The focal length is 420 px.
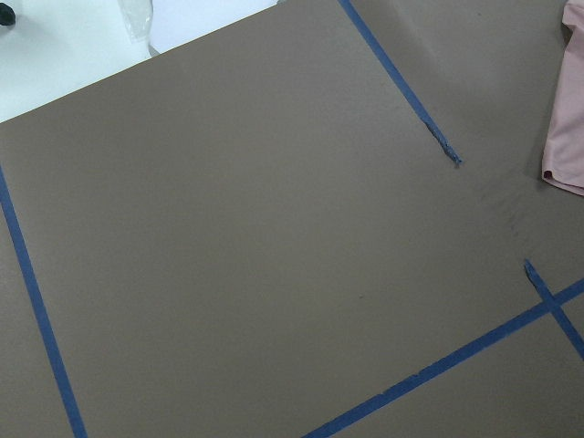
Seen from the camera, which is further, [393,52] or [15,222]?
[393,52]

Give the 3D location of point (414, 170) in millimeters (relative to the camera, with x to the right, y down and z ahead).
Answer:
(117, -49, 408)

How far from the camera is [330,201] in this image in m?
0.40

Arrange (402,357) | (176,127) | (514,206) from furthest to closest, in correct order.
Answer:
(176,127), (514,206), (402,357)

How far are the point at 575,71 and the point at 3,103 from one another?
69.3cm

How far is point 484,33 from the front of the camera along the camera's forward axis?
451 mm

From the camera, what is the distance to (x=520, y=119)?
1.379ft

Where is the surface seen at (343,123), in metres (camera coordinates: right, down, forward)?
(0.051, -0.098, 0.424)

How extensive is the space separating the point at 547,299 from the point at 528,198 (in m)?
0.09

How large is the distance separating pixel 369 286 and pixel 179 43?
414 mm

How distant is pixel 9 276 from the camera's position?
38.7 cm

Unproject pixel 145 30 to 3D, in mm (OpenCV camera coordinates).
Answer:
(-204, -265, 589)

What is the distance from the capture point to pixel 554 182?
15.77 inches

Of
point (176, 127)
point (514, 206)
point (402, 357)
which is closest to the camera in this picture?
point (402, 357)

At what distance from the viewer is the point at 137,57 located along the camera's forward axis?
1.904 ft

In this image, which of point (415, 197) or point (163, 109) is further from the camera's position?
point (163, 109)

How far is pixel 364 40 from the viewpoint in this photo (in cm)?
45.2

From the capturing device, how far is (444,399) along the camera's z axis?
34.8 cm

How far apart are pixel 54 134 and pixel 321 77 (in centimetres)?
27.8

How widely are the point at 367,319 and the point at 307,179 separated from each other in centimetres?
14.2

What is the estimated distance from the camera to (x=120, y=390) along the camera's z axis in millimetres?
357

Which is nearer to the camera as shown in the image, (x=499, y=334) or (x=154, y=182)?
(x=499, y=334)

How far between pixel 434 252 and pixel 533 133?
0.525ft
